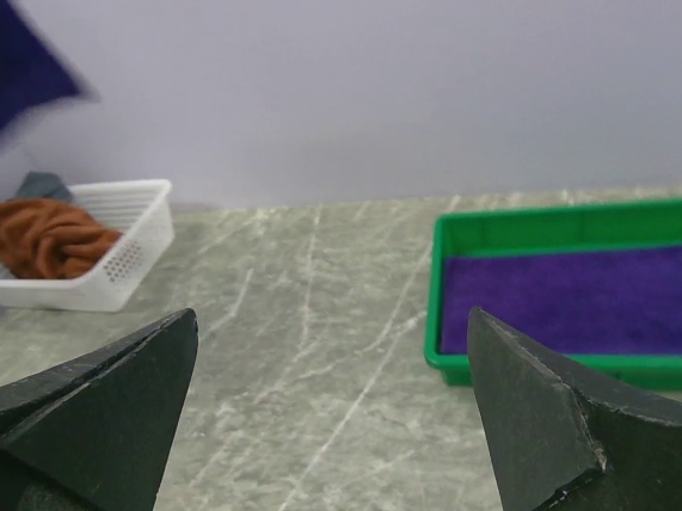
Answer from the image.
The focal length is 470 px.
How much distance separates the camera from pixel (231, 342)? The depth is 64.7 centimetres.
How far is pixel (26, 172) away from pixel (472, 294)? That's roughly 91.1 centimetres.
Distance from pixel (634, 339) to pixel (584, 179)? About 32.0 centimetres.
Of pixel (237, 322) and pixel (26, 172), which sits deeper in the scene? Pixel (26, 172).
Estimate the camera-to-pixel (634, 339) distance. 46.3 centimetres or so.
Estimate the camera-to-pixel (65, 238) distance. It's about 81.4 centimetres away.
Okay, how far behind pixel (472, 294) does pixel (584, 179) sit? 15.0 centimetres behind.
